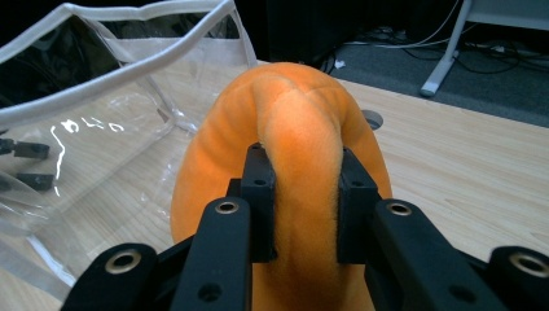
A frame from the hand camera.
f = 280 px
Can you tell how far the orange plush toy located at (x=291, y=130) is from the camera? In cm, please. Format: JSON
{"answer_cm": 8.3}
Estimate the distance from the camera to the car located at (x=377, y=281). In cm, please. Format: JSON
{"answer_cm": null}
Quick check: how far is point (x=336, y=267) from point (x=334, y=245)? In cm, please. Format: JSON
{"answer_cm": 0.6}
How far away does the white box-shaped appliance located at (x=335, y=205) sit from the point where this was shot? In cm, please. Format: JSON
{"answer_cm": null}
